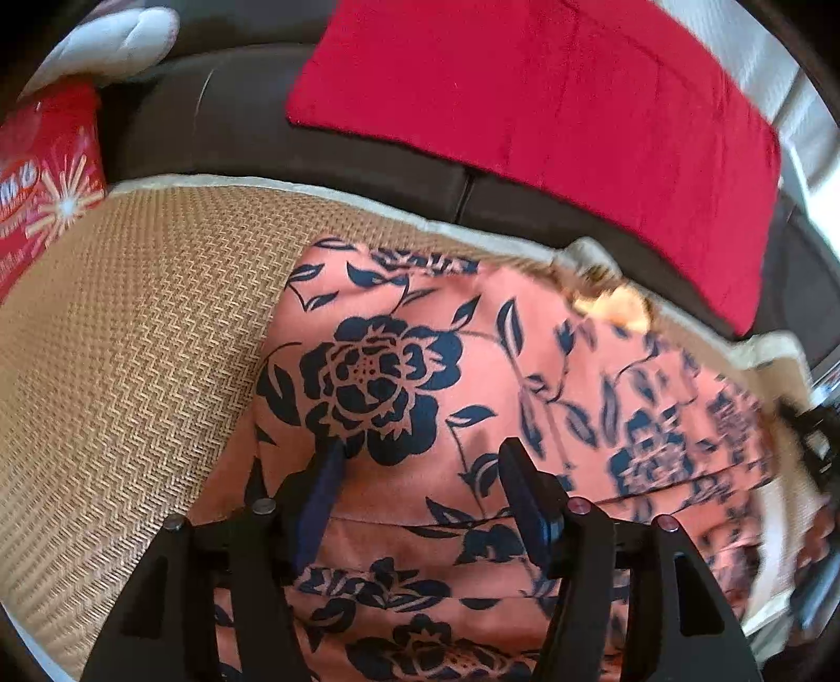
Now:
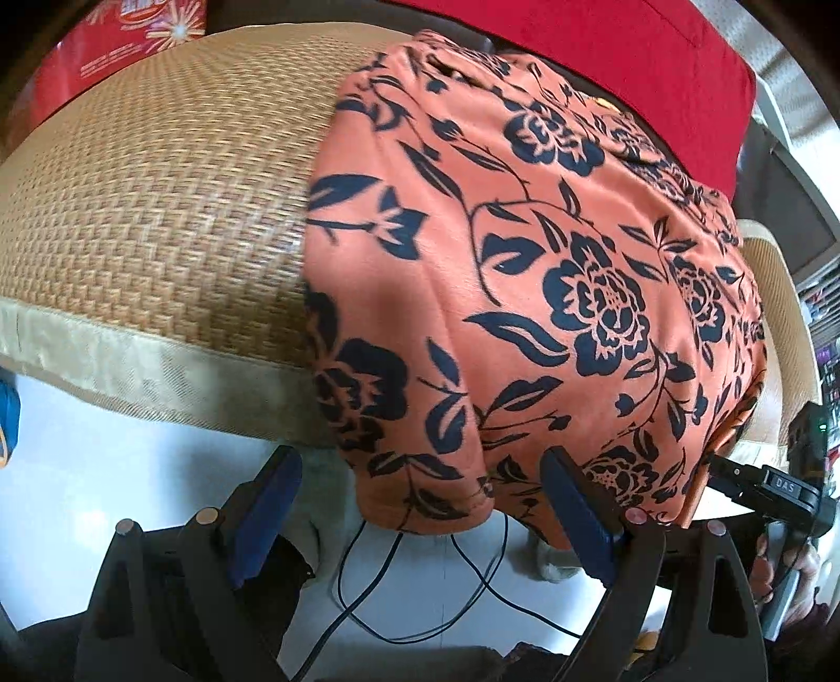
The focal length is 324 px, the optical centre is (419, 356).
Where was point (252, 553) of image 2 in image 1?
on the gripper
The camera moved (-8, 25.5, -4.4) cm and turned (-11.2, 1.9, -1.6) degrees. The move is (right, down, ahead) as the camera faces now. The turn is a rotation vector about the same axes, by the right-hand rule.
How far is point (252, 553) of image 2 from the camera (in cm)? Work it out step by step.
Match in image 1: it moves with the camera, so can't triangulate
Depth by eye ≈ 6.6 cm
